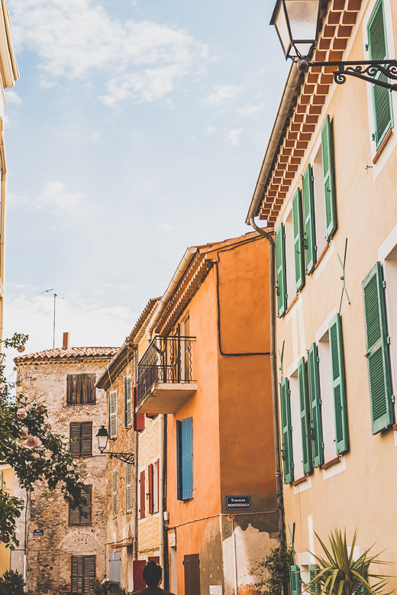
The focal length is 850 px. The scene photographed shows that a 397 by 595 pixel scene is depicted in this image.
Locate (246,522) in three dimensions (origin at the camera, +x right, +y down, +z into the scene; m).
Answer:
(0.82, 3.79, 14.14)

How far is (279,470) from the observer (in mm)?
13524

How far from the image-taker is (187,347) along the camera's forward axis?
59.3ft

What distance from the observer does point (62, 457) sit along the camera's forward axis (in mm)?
8357

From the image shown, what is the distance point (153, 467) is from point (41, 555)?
14.2m

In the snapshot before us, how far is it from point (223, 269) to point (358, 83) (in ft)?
23.4

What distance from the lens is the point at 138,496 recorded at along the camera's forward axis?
24225mm

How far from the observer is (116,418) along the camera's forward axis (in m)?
28.9

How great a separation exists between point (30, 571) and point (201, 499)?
19840 millimetres

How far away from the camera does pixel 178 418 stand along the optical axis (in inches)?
744

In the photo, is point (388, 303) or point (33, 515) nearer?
point (388, 303)

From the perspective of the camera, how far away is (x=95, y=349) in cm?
3658

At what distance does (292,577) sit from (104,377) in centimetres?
1898

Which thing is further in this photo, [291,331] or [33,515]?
[33,515]

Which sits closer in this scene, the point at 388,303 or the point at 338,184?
the point at 388,303

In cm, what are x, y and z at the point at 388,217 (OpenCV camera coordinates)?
(169, -71, 779)

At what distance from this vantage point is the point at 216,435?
588 inches

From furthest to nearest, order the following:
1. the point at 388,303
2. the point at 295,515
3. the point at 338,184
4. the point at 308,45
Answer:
the point at 295,515, the point at 338,184, the point at 388,303, the point at 308,45

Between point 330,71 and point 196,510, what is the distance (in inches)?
370

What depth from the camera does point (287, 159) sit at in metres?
12.1

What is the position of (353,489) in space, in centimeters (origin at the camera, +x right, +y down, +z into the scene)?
(167, 205, 908)

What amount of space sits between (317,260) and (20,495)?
27439mm

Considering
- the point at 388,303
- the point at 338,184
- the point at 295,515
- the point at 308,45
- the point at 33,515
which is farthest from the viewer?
the point at 33,515
